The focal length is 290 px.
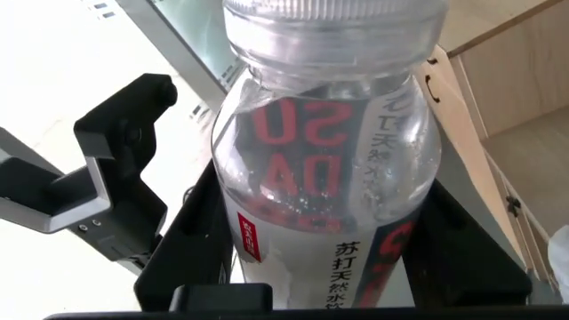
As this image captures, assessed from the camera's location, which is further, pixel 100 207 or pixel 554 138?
pixel 554 138

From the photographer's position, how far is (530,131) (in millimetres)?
683

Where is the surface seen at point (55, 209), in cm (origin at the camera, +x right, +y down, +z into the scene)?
(-22.9, 5.0, 28.9)

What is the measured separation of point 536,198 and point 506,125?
196 mm

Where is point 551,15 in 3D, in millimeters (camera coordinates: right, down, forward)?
(512, -275, 550)

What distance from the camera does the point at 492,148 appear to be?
2.387 ft

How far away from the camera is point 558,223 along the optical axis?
52.0cm

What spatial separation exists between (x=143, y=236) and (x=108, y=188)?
0.072m

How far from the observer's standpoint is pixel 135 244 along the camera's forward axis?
11.83 inches

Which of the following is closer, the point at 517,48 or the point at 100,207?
the point at 100,207

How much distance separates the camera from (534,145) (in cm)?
66.8

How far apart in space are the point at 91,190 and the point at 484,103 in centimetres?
78.0

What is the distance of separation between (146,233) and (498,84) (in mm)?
747

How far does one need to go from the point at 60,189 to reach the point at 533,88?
864mm

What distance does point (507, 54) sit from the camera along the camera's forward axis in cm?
59.9

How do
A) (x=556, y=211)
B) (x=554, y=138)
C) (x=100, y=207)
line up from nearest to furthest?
(x=100, y=207) < (x=556, y=211) < (x=554, y=138)

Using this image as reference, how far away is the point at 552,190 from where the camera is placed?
57.0 centimetres

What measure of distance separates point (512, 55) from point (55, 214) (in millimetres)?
817

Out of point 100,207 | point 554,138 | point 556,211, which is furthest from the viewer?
point 554,138

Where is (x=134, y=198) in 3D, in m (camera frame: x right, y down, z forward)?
(-0.146, 0.039, 0.283)

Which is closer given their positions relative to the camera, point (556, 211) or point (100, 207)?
point (100, 207)

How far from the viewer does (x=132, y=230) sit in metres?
0.291

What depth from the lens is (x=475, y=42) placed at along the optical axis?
0.599 metres
